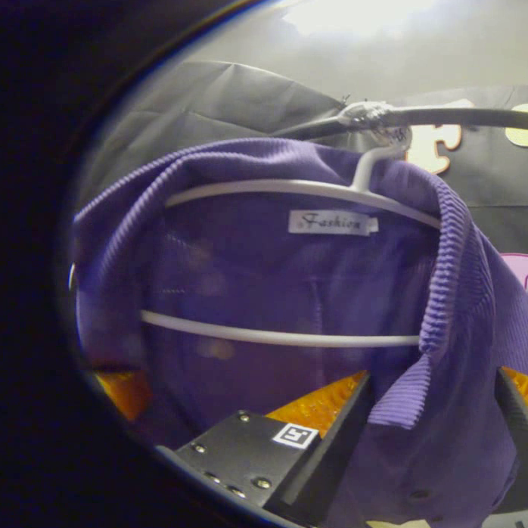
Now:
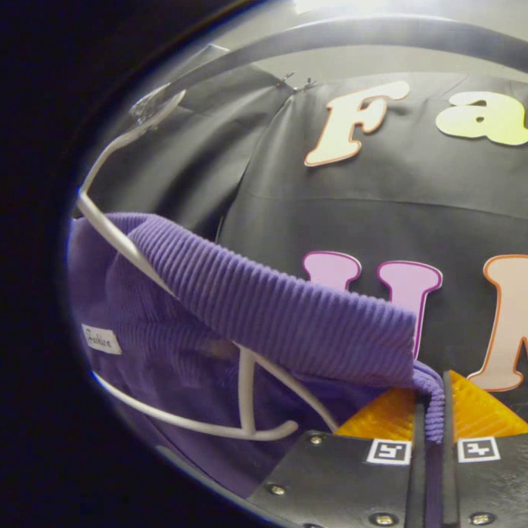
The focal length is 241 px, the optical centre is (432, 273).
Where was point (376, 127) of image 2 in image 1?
[457, 144]
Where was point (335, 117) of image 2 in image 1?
[416, 136]
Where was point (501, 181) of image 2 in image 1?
out of view
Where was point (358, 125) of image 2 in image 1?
[440, 142]
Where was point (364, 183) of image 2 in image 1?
[462, 192]
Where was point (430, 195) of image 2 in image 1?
[520, 198]
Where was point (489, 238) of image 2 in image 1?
out of view
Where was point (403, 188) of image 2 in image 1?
[497, 194]
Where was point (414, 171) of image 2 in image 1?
[502, 179]
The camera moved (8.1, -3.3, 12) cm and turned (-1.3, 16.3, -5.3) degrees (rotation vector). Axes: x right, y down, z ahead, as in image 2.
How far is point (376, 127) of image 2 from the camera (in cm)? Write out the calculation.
Match in image 1: (457, 144)
Lens distortion: too large to triangulate
Depth by eye ~ 51.7 cm
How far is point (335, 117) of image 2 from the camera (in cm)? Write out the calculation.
Match in image 1: (416, 136)
Lens distortion: too large to triangulate
Depth by eye ~ 54.3 cm
